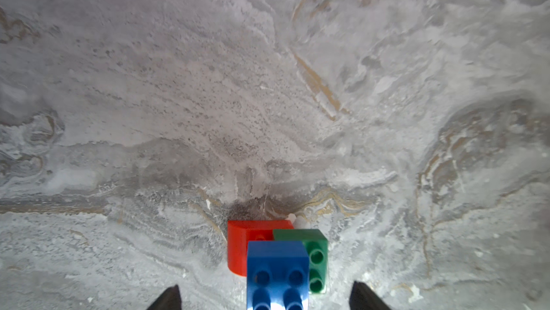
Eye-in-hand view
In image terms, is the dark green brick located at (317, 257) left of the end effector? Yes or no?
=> no
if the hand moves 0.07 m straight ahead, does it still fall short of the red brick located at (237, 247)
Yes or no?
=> no
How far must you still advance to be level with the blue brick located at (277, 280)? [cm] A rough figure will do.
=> About 1 cm along the axis.
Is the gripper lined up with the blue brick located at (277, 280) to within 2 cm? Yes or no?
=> yes
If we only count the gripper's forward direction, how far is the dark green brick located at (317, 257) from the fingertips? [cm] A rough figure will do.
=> Approx. 3 cm.
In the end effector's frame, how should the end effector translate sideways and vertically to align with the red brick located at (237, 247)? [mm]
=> Go 18 mm to the left and 21 mm down.
